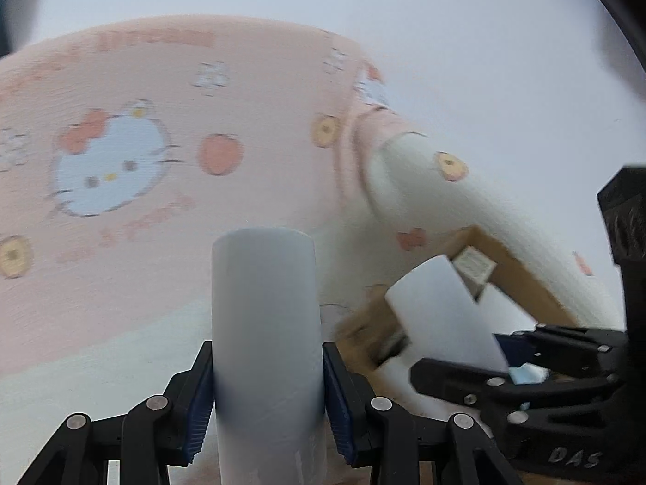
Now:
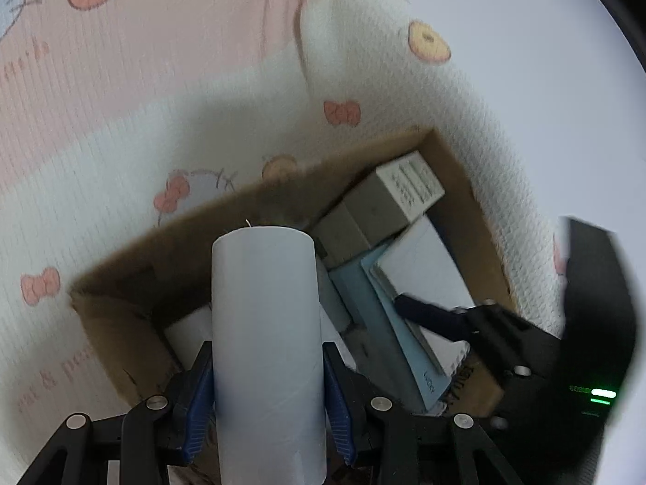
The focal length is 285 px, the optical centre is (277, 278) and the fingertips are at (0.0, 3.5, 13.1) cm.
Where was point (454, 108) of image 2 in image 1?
[481, 206]
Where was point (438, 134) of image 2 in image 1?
[478, 227]
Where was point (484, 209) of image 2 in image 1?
[522, 260]
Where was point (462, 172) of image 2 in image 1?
[500, 244]
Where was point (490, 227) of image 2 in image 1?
[531, 270]
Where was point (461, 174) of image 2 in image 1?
[500, 246]
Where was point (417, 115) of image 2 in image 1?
[460, 220]
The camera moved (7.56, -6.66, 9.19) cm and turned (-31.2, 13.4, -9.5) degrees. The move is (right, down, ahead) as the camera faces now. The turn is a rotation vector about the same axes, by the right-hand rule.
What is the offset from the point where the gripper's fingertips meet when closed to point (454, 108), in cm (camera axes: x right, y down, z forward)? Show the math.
Same point in image 1: (481, 206)
Lens distortion: too large to triangulate
Depth ≈ 19.2 cm
Right of the camera ≈ 16.6 cm
Down from the camera ≈ -15.8 cm
Offset = (right, down, depth) − fingertips = (16.6, -15.8, 19.2) − (0.0, 3.5, 13.1) = (16.6, -19.3, 6.1) cm
Between the fingers? no
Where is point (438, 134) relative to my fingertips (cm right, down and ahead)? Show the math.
Same point in image 1: (478, 227)
Lens distortion: too large to triangulate
Depth ≈ 20.7 cm
Right of the camera ≈ 14.9 cm
Down from the camera ≈ -13.2 cm
Offset = (right, down, depth) − fingertips = (14.9, -13.2, 20.7) − (0.0, 3.5, 13.1) = (14.9, -16.7, 7.6) cm
Between the fingers? no
